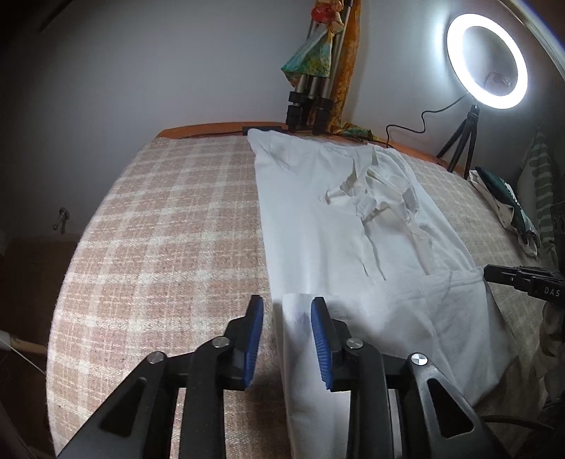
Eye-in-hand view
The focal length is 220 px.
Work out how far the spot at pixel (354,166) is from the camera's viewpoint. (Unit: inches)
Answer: 10.1
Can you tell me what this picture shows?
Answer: Black gripper fingers with blue tips reach over a partly folded white garment on a cloth-covered table, with a lit ring light standing behind it.
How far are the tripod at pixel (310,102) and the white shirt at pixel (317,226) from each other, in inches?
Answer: 10.6
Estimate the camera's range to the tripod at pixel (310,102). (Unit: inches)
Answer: 12.8
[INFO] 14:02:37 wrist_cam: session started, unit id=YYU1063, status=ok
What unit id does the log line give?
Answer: YYU1063
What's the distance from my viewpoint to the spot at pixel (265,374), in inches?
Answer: 4.6
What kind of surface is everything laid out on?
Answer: A table with a checked cloth
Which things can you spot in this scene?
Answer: A white garment, a checked tablecloth, a lit ring light on a tripod, colourful fabric on a black stand, cables, and black gripper fingers with blue tips.
